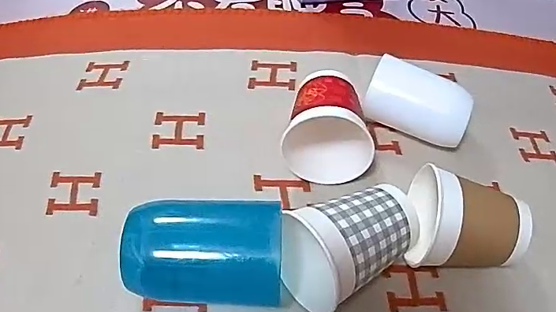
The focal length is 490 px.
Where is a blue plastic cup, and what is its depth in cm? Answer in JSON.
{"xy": [197, 252], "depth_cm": 29.4}
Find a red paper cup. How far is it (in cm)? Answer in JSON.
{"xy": [328, 146], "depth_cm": 38.0}
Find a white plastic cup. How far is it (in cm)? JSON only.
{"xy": [407, 99], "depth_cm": 39.9}
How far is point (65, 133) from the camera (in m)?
0.414
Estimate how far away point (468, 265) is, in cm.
33.5
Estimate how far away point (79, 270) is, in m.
0.339
